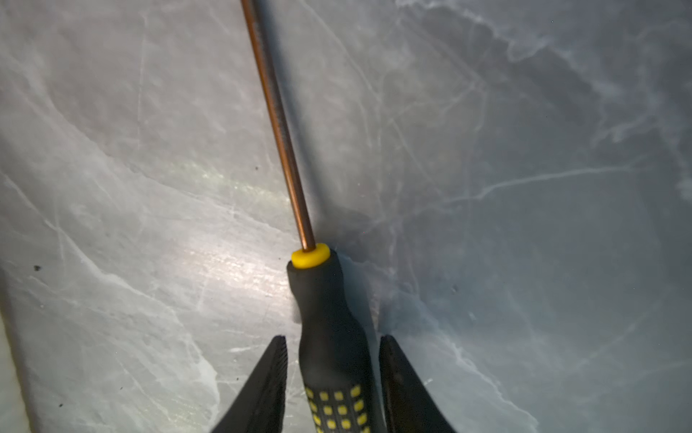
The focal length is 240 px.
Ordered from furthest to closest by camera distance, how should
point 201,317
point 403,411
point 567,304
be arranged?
point 201,317
point 567,304
point 403,411

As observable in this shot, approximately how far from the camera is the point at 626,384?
0.318 ft

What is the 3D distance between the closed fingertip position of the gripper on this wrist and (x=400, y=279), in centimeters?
3.5

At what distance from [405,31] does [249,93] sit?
52 millimetres

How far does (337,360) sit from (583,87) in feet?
0.350

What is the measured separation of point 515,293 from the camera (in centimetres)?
9.1

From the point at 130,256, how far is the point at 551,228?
16.7 cm

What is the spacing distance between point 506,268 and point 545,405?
0.223 feet

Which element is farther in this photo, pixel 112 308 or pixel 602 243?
pixel 112 308

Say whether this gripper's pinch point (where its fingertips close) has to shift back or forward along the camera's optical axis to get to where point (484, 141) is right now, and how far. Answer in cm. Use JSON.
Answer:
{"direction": "back", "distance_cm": 1.8}

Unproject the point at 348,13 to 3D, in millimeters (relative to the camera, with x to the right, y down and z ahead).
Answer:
(3, -54, 71)

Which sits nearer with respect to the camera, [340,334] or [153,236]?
[340,334]

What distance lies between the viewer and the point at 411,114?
7.7cm

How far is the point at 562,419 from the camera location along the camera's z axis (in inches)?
4.18

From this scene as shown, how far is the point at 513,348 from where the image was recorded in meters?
0.098

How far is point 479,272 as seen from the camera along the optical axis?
0.090 metres

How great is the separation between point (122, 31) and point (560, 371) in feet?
0.657

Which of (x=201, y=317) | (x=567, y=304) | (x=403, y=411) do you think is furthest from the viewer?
(x=201, y=317)

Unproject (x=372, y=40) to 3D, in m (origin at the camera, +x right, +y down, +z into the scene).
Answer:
(0.010, -0.047, 0.072)

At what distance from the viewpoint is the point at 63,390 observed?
143 mm

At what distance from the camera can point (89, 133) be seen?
9.2 centimetres

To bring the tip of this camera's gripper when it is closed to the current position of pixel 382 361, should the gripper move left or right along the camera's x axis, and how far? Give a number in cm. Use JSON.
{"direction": "right", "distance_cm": 1.7}

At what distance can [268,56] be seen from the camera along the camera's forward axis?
0.075m

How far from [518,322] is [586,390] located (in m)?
0.044

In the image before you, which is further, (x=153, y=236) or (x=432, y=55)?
(x=153, y=236)

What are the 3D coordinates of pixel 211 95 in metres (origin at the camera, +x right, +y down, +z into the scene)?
(-0.043, -0.036, 0.082)

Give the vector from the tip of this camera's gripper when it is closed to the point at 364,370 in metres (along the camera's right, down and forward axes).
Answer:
(0.010, 0.001, -0.011)
